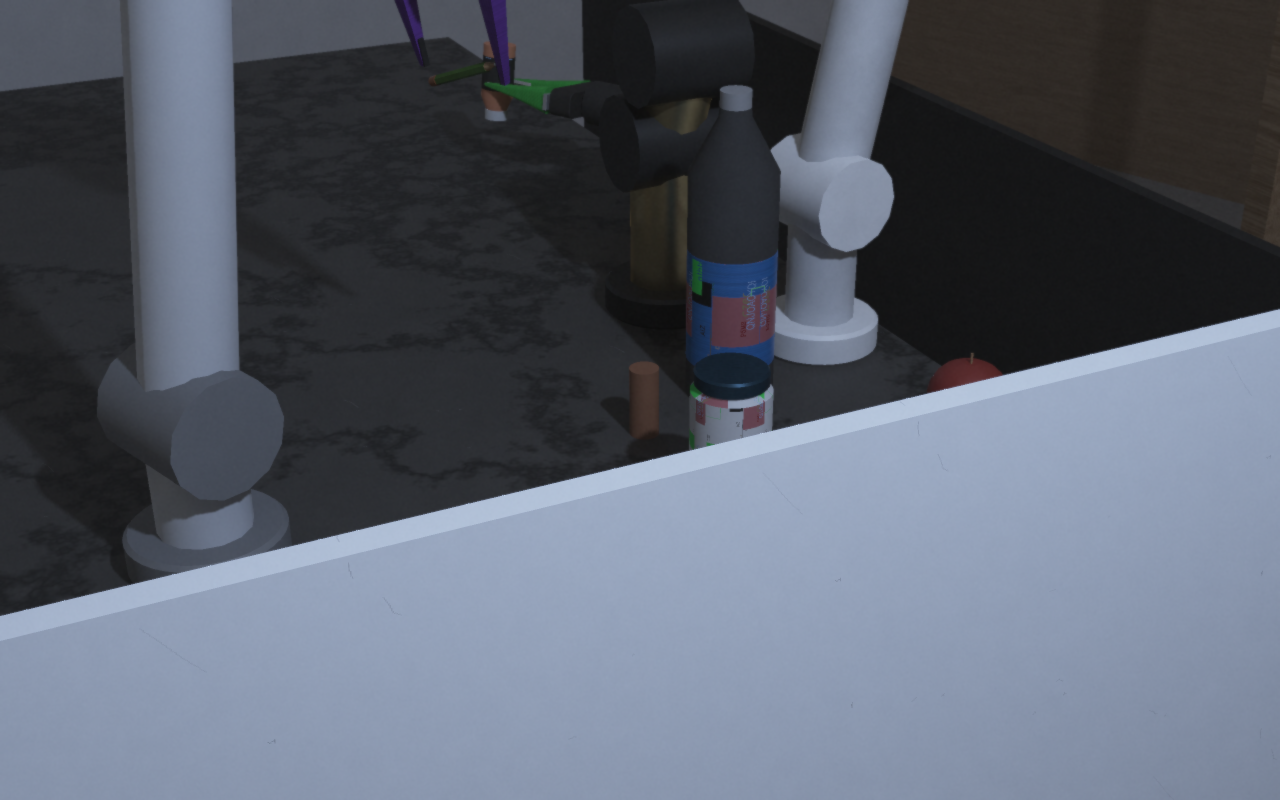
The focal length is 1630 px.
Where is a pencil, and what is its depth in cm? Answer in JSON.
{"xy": [461, 73], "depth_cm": 139.5}
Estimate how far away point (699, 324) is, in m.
1.58
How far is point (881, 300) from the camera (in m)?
2.28
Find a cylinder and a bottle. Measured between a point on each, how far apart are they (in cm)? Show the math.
Cylinder: pixel (644, 400), depth ≈ 153.9 cm
Bottle: pixel (732, 238), depth ≈ 152.9 cm
Difference across the image ≈ 17.3 cm
Depth difference = 153.9 − 152.9 = 1.0 cm
Straight-line distance = √(difference across the image² + depth difference²) = √(17.3² + 1.0²) = 17.3 cm
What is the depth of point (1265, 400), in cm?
102.5
